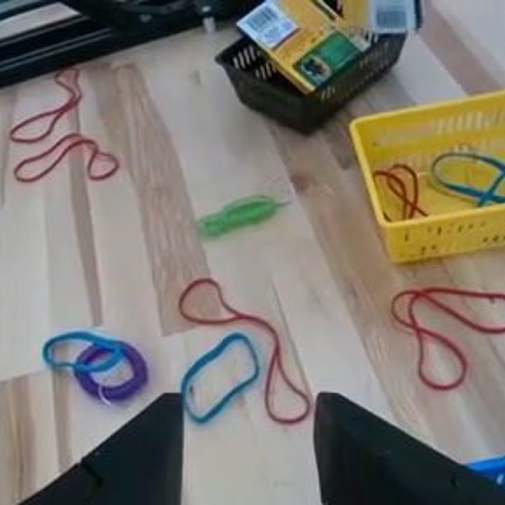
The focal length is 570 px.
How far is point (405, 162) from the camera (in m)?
0.458
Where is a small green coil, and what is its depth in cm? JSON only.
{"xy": [248, 211], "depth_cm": 47.6}
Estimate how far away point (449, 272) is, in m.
0.408
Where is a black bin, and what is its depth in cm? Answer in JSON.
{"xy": [302, 111], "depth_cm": 47.9}
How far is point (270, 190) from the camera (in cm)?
48.9
